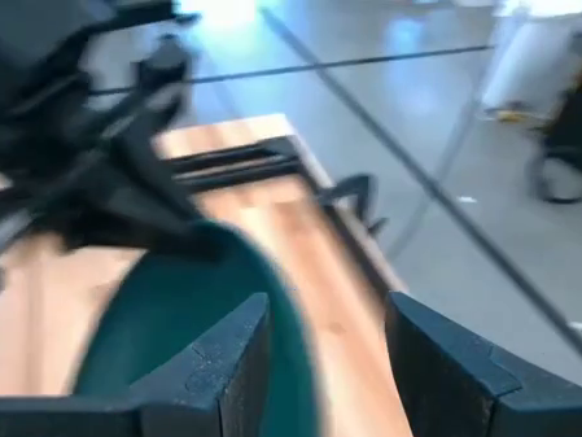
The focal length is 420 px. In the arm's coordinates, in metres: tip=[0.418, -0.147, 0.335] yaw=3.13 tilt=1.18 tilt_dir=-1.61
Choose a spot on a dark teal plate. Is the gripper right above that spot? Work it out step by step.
Dark teal plate: at (179, 292)
Spot straight below the gripper: (313, 408)
Error right in the picture: about -0.067 m
Error up in the picture: about 0.080 m
Picture right, in the arm's axes = (cos(yaw), sin(yaw)) = (cos(3.13), sin(3.13)) = (-1.000, 0.012)
Picture up, in the arm's axes = (-sin(yaw), cos(yaw)) = (-0.012, -1.000)
Move = error right * picture right + error up * picture up = -0.067 * (-1.000, 0.012) + 0.080 * (-0.012, -1.000) = (0.066, -0.081) m
Target = tip + move = (0.418, -0.147) + (0.066, -0.081) = (0.484, -0.228) m
Distance to move = sqrt(0.066^2 + (-0.081)^2) = 0.104 m
Lined up (within 0.02 m)? 0.104 >= 0.02, so no
